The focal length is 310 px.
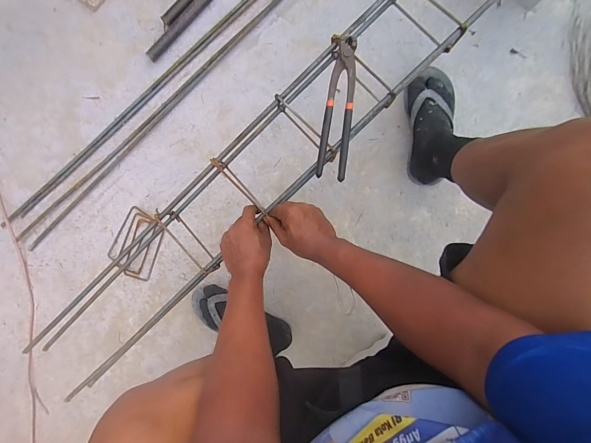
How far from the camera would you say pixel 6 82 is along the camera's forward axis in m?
0.771

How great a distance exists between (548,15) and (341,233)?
668 millimetres

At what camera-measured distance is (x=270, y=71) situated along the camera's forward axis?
2.487 feet

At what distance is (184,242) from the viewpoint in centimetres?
76.2

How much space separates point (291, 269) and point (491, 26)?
2.343ft

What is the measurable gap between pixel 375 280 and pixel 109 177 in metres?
0.718

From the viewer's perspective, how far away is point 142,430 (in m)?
0.304

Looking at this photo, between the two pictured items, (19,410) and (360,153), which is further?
(19,410)

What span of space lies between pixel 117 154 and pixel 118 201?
0.398 feet

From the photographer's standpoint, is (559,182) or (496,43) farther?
(496,43)

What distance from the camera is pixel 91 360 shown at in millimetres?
783

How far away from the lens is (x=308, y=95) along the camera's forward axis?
0.762 meters

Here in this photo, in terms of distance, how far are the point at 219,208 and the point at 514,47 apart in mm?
770

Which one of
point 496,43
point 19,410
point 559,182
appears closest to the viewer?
point 559,182

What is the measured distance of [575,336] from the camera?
275 mm

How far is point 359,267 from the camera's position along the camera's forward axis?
1.324 feet

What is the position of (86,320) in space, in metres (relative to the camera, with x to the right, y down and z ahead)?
(-0.553, 0.261, 0.776)

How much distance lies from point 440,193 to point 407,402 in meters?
0.543

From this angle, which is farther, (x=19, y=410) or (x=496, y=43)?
(x=19, y=410)

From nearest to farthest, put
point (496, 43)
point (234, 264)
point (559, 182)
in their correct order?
point (559, 182), point (234, 264), point (496, 43)

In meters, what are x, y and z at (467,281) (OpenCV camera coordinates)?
(0.193, 0.068, 0.373)

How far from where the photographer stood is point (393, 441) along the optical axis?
0.291 meters

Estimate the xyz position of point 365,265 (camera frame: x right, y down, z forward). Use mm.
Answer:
(86, 55, 402)
